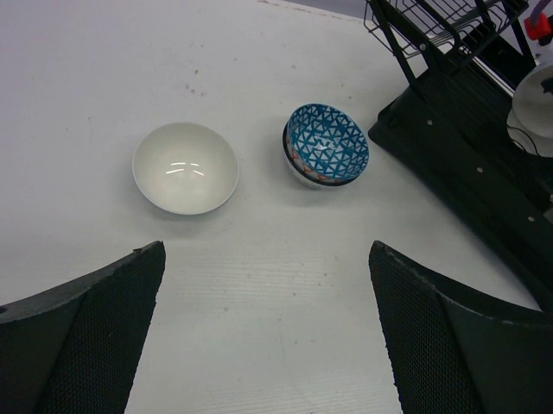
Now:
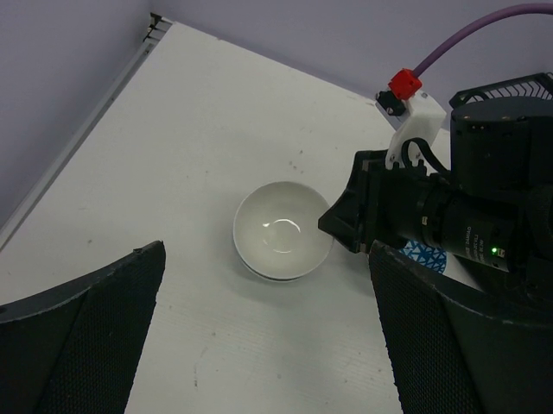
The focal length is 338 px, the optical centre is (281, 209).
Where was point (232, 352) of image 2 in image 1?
[170, 301]
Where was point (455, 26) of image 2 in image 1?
out of view
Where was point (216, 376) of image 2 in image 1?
[159, 328]
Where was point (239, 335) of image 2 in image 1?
[174, 282]
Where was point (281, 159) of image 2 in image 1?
[175, 85]
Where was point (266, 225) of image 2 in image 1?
[170, 160]
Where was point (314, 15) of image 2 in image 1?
out of view
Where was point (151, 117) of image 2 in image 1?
out of view
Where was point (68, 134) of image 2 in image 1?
out of view
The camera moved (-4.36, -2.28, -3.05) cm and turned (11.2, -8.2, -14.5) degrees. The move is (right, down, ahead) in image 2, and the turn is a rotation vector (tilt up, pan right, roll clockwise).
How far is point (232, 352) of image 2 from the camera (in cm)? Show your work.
Same point in image 1: (170, 301)
Lens distortion: small
Without the rotation = (170, 301) rotated by (-11.2, 8.2, 14.5) degrees = (188, 344)
Parallax in x = 188 - 232 = -44 px
Pixels from centre = 188 - 281 = -93 px
Depth = (focal length * move right - pixels from centre * move ahead) / parallax = (338 * (-4.36) - (-93) * (-3.05)) / (-44) = (-1473.68 - 283.65) / (-44) = -1757.33 / (-44) = 39.9 cm
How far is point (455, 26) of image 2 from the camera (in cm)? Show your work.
Same point in image 1: out of view, so can't triangulate
Estimated depth ~ 56.1 cm
